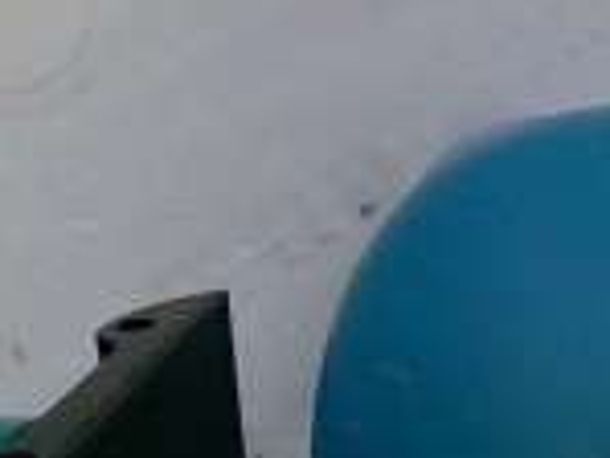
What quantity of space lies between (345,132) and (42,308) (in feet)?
0.28

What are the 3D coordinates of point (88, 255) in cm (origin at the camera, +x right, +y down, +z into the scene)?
(-5.0, 0.7, 23.1)

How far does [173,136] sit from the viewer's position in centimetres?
22.5

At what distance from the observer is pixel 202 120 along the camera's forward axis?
22.3 centimetres

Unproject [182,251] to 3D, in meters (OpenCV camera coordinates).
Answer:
(-0.028, 0.006, 0.226)

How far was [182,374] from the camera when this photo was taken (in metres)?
0.10

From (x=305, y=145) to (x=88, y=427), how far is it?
143 mm

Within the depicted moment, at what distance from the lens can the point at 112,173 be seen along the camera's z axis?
8.98 inches

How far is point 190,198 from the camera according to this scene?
22.5 centimetres

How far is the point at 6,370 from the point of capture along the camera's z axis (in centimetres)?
23.7

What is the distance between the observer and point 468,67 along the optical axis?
0.690 ft

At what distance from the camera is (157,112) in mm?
225

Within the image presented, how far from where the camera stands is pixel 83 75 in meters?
0.23

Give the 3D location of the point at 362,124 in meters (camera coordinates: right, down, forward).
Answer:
(0.014, -0.024, 0.216)
